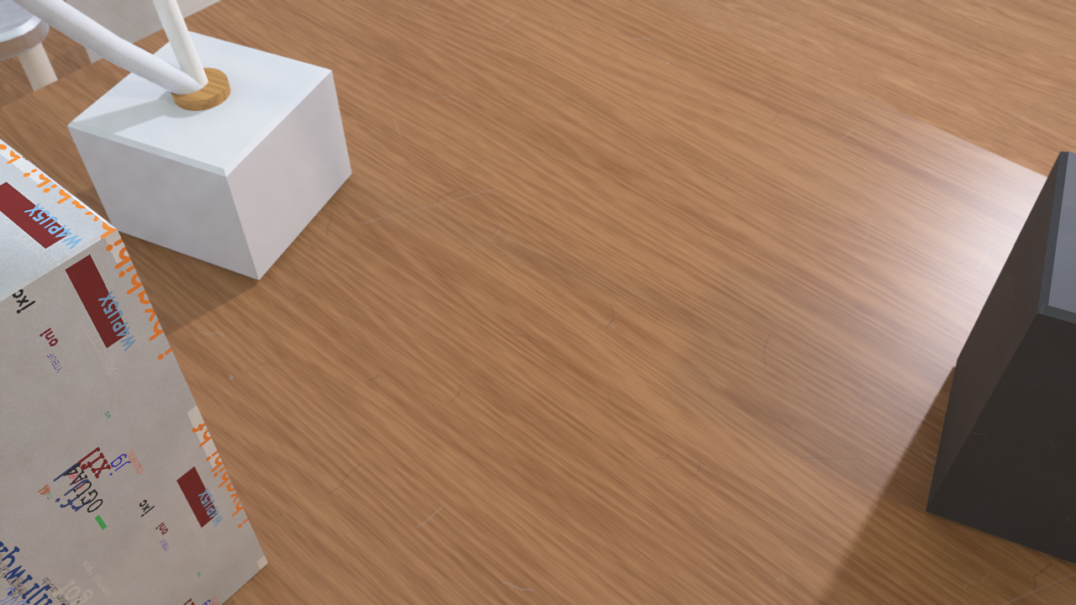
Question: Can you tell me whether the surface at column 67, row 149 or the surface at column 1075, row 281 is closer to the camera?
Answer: The surface at column 1075, row 281.

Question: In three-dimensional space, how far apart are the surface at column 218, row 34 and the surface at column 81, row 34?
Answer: 19.7 cm.

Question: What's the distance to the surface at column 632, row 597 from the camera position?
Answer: 33.5 cm.

